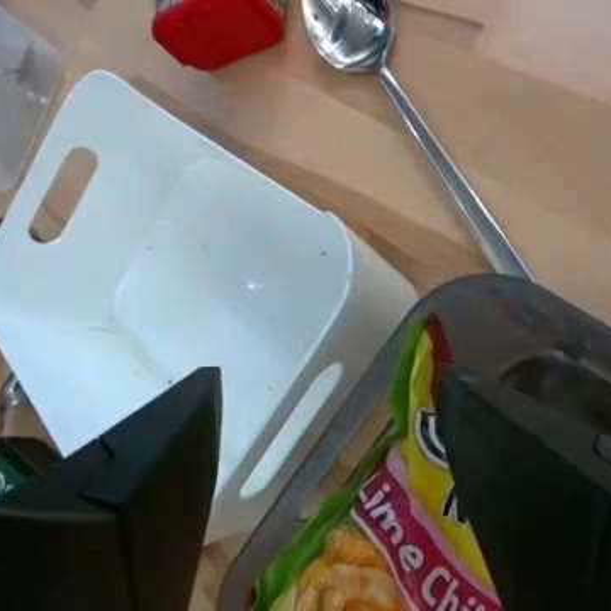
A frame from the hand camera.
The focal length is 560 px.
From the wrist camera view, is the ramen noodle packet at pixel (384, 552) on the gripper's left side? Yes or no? no
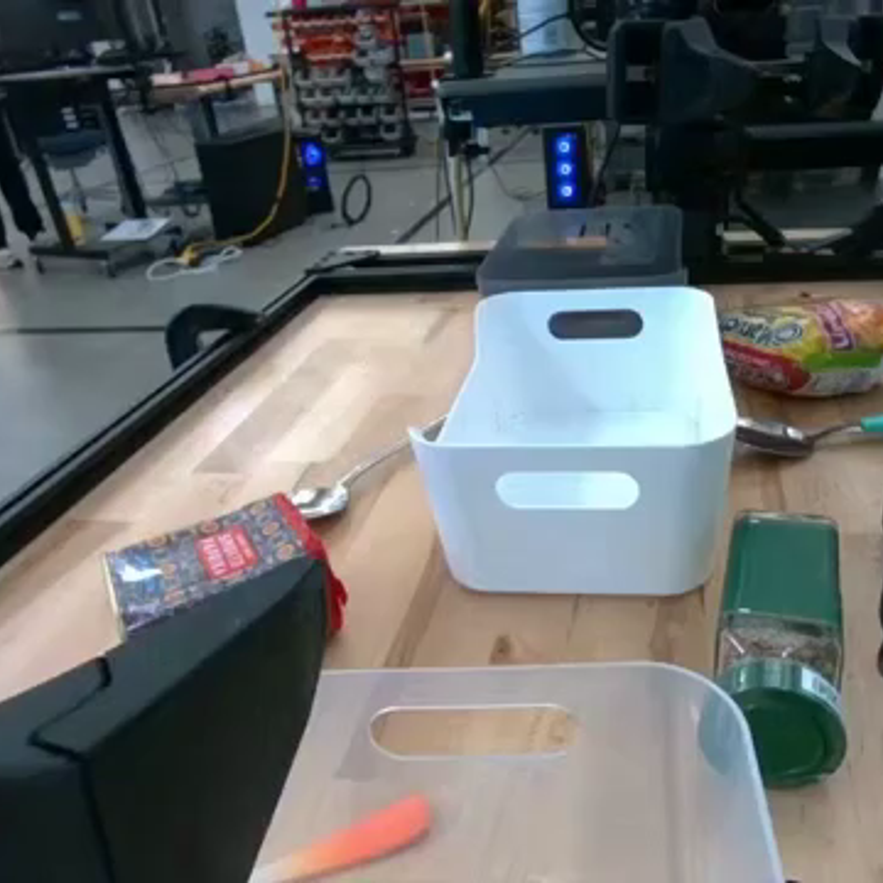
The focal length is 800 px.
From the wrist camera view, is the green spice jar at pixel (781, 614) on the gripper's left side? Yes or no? no
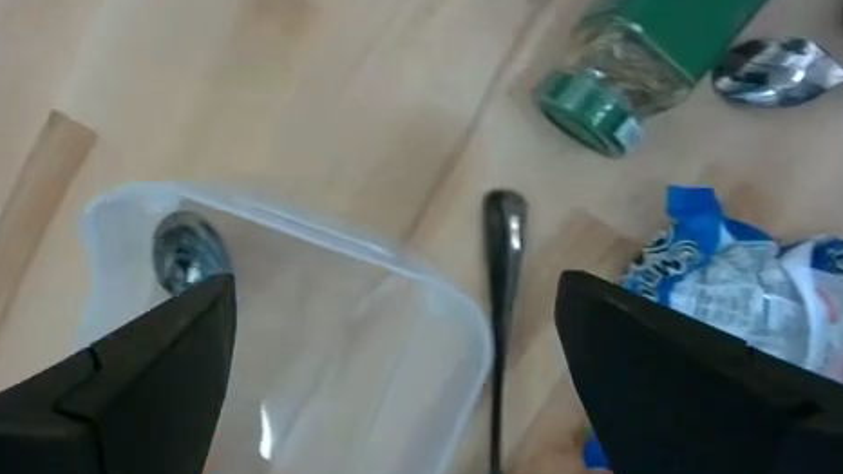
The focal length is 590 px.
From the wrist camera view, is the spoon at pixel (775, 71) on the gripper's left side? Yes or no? no
